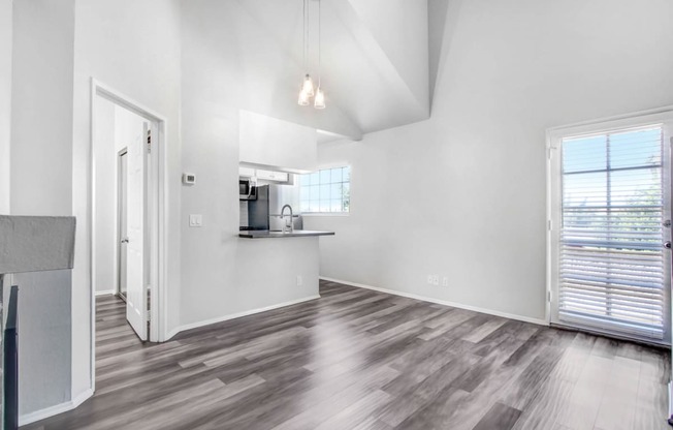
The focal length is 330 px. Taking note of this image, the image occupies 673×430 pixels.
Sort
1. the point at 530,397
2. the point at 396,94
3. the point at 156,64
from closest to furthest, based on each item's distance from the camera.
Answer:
the point at 530,397 → the point at 156,64 → the point at 396,94

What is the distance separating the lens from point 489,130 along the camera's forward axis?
3957 mm

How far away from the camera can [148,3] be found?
2756 mm

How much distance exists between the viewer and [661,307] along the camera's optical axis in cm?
292

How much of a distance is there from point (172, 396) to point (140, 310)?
1.37 meters

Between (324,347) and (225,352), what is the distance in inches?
33.4

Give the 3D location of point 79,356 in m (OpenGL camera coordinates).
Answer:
(-1.61, -0.89, -2.09)

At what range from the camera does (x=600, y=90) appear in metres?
3.22

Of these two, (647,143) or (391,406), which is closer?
(391,406)

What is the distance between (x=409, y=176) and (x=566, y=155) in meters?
1.88

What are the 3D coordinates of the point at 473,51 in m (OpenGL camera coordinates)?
(1.66, 1.98, -4.04)

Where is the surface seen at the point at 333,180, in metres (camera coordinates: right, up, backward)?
(-0.05, 0.63, -6.08)

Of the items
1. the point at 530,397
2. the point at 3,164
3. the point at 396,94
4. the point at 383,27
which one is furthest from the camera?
the point at 396,94

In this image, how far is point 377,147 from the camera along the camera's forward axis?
5.18m

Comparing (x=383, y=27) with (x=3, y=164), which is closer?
(x=3, y=164)

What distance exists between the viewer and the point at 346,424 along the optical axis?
1.86 metres

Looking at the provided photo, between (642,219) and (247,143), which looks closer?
(642,219)

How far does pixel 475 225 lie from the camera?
4098 millimetres

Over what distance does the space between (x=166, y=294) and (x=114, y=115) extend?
3.37 meters

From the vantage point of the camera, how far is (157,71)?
290 cm

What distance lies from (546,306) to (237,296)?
11.1 ft

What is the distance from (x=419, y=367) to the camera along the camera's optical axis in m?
2.56

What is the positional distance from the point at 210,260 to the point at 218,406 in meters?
1.79
